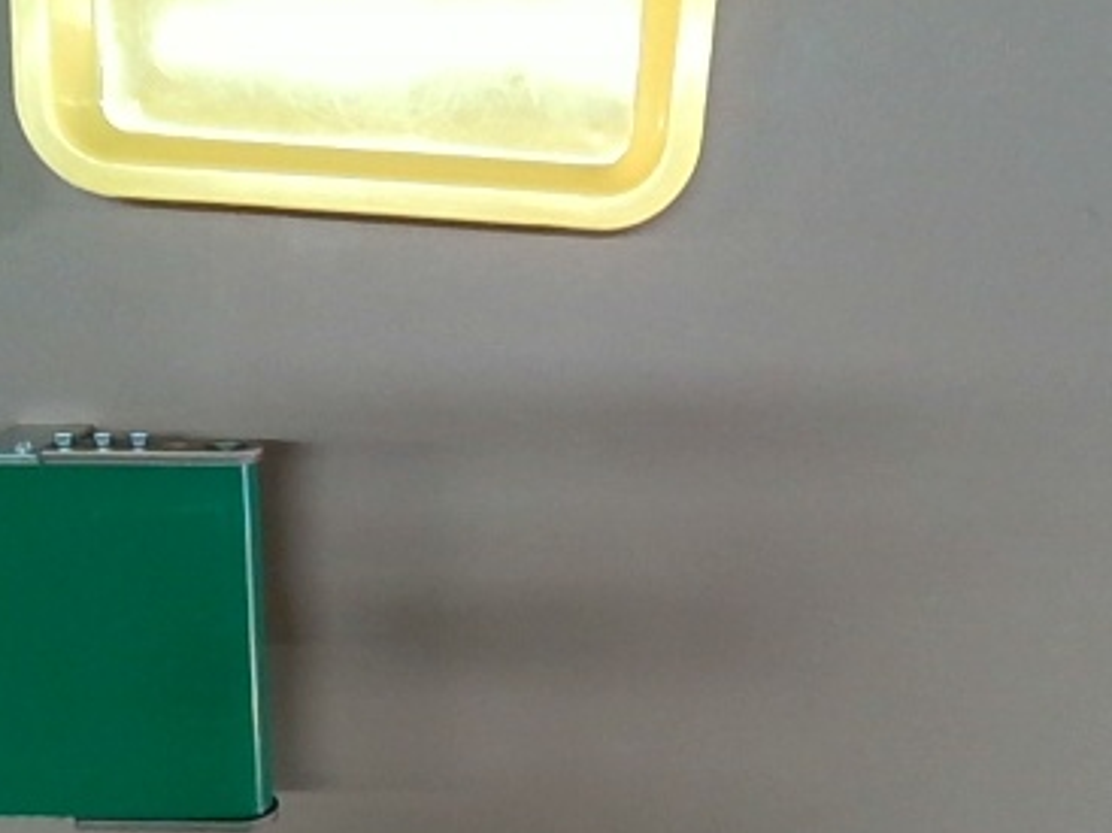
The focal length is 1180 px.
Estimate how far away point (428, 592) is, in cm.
53.0
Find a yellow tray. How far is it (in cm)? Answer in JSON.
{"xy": [428, 10], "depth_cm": 46.4}
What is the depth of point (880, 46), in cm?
46.8
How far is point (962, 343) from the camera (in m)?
0.50
